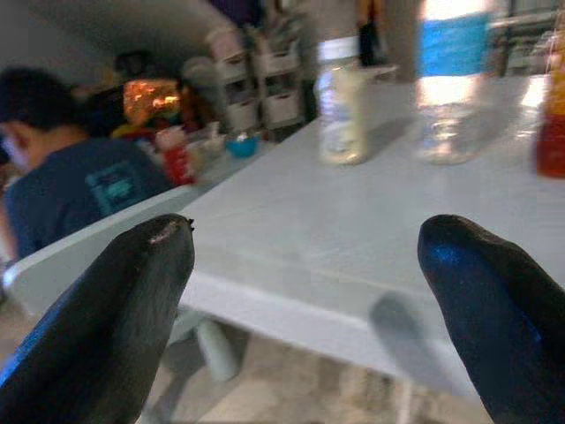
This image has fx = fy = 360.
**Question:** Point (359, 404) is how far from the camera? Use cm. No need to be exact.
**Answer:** The camera is separated from point (359, 404) by 91cm.

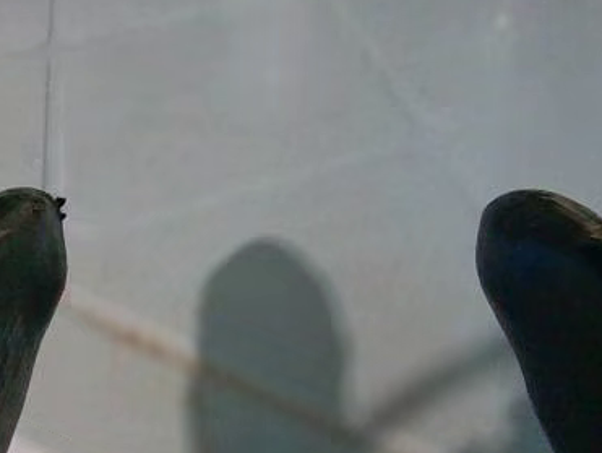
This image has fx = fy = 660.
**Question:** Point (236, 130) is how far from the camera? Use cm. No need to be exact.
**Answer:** The camera is separated from point (236, 130) by 20cm.

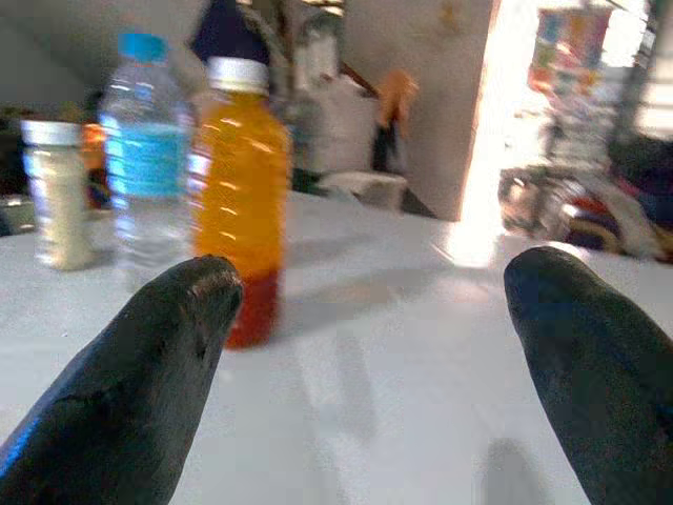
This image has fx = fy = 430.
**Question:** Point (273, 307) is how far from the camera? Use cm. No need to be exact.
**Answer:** The camera is separated from point (273, 307) by 30cm.

